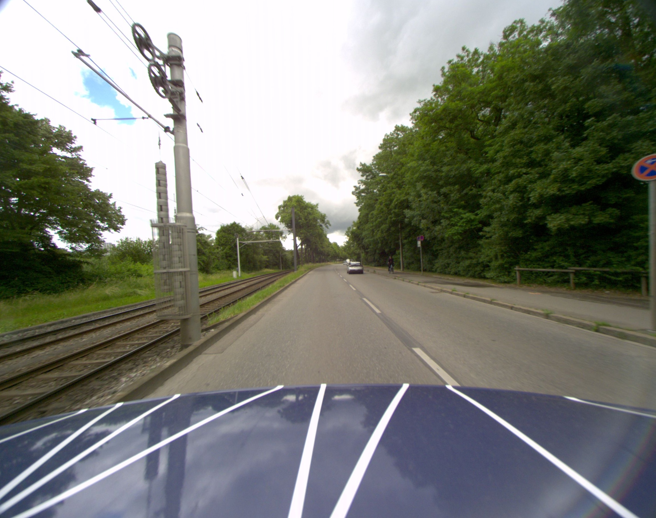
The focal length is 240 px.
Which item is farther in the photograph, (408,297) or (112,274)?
(112,274)

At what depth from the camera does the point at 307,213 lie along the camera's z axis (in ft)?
142

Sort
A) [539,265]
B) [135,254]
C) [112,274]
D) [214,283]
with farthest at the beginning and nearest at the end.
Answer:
[135,254] → [214,283] → [112,274] → [539,265]

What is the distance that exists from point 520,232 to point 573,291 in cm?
391

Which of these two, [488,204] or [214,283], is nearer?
[488,204]

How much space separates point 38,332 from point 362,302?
40.9 feet

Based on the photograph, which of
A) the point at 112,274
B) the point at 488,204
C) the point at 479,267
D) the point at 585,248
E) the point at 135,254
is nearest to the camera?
the point at 585,248

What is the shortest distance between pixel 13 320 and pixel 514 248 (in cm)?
2205

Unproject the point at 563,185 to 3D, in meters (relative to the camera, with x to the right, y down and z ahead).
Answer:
(8.15, -2.53, 8.62)

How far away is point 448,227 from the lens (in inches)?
637

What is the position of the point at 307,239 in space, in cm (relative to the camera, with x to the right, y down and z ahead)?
(-437, -404, 5241)

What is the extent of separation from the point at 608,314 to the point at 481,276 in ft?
22.1

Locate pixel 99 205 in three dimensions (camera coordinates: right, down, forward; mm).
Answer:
(-16469, -3832, 17368)

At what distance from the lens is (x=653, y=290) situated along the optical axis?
26.9ft

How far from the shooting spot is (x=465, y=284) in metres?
13.9

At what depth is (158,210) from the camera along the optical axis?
4.76 meters

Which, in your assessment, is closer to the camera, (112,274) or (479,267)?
(479,267)

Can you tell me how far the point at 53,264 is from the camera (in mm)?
16140

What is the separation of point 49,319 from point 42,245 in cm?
910

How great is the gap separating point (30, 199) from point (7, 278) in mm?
8792

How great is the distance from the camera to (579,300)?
8.70m

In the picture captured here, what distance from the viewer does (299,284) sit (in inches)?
709

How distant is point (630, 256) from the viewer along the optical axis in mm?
8657
